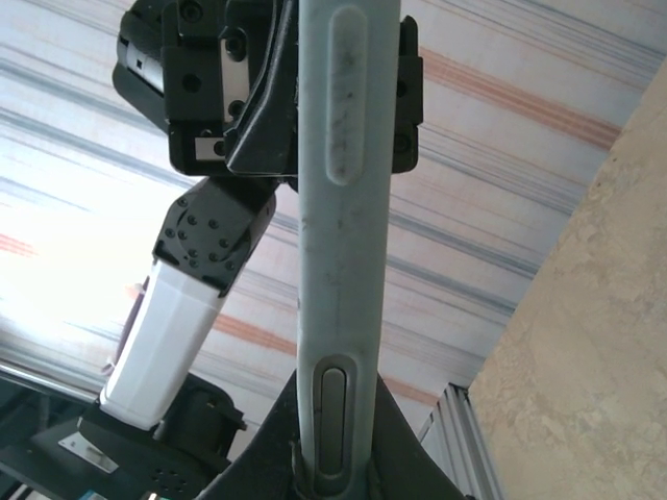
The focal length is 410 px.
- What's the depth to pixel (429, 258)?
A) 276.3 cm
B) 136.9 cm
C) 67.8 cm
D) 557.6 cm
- C
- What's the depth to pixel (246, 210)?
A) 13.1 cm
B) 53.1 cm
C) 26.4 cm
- C
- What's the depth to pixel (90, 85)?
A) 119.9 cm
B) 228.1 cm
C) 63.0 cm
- C
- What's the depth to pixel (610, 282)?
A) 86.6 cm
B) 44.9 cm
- B
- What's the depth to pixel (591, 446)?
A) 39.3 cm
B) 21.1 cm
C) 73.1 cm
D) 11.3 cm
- A
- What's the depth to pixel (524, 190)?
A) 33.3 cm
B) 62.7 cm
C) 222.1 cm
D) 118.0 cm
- B
